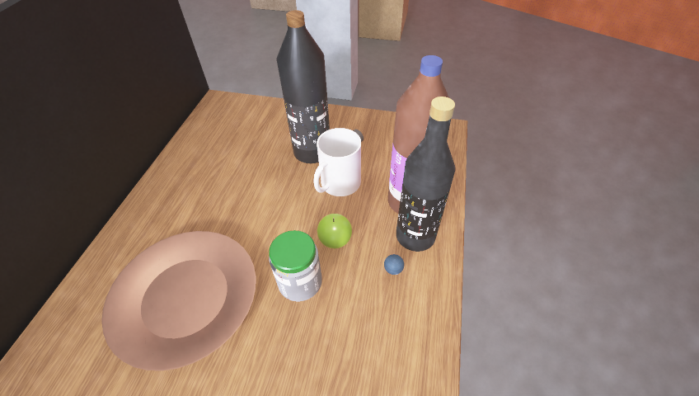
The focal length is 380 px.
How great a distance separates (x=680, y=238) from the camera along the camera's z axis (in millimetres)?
1474

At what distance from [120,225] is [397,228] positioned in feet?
1.785

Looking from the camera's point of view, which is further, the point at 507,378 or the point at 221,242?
the point at 507,378

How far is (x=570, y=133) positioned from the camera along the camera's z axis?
1.874 m

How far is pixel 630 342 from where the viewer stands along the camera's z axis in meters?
1.224

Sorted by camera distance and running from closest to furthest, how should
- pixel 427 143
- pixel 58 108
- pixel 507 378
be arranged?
pixel 427 143 < pixel 58 108 < pixel 507 378

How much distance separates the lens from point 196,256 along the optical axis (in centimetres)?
69.1

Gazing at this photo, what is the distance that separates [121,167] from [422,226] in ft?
2.033

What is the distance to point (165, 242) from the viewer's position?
696 mm

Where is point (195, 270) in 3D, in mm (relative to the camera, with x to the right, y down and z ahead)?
(-275, 129, 675)

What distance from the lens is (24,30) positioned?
0.551m

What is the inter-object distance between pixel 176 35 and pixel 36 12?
0.340 m

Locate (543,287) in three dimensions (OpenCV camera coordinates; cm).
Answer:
(69.7, 32.1, 135.2)

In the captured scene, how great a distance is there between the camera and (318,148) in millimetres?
715

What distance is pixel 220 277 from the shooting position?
66.5 cm

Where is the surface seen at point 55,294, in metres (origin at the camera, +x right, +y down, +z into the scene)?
(-0.510, 0.167, 0.655)

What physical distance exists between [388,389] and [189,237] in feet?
1.440

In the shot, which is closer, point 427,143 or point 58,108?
point 427,143

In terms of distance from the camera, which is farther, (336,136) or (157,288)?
(336,136)

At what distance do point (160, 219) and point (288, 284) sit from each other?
1.129 ft

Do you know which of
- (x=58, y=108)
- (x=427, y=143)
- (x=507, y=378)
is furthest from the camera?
(x=507, y=378)

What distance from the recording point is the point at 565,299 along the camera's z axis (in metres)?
1.323

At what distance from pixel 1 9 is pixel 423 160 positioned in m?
0.625
